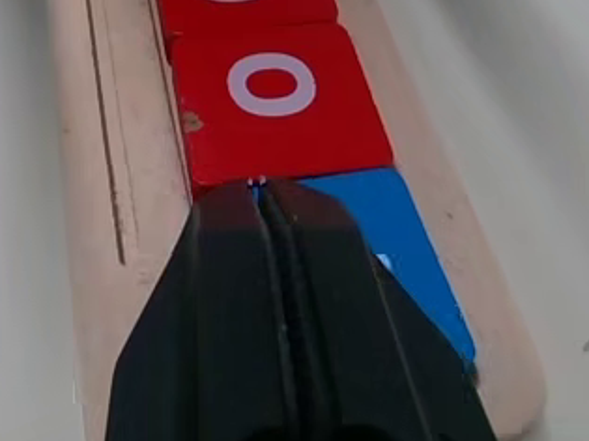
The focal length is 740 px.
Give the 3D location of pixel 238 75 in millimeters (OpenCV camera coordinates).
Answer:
(-9, -24, 120)

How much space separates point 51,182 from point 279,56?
0.05m

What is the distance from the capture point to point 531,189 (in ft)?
0.45

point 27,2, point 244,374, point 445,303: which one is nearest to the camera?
point 244,374

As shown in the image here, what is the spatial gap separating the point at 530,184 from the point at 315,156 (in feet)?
0.15

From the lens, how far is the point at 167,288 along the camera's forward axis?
0.07 m

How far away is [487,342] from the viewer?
11.1cm

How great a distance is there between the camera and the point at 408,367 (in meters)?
0.07

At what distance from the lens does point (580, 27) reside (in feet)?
0.52

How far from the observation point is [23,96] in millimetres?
136

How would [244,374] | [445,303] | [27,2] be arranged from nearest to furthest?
1. [244,374]
2. [445,303]
3. [27,2]

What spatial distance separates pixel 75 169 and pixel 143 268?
0.72 inches

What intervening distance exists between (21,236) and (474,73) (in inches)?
3.64

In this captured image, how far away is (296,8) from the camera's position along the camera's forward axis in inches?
5.14

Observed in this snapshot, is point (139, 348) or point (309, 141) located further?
point (309, 141)

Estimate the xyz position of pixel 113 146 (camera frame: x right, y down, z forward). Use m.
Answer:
(-0.028, -0.012, 0.113)

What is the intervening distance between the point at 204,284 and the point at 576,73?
4.34 inches

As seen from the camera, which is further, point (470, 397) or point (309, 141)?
point (309, 141)

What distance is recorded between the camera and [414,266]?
0.10 metres

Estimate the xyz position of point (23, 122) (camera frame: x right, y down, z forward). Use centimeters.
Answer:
(-5.1, -1.8, 13.3)

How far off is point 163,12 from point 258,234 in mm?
65

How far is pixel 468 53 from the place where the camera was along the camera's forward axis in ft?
0.50

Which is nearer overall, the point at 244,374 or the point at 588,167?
the point at 244,374
